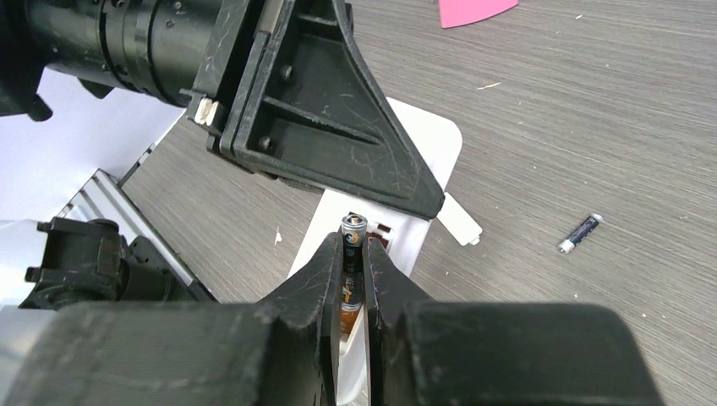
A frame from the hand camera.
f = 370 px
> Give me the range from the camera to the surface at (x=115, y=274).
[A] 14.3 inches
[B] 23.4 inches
A
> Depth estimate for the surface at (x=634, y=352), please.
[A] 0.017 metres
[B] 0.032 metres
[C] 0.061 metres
B
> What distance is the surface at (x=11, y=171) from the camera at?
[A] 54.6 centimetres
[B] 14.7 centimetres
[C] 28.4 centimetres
A
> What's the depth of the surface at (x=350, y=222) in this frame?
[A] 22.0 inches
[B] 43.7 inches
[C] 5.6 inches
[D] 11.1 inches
C
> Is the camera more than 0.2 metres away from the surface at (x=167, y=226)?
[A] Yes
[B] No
A
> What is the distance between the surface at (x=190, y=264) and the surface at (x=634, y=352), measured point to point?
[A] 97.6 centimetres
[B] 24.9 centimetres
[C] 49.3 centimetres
C
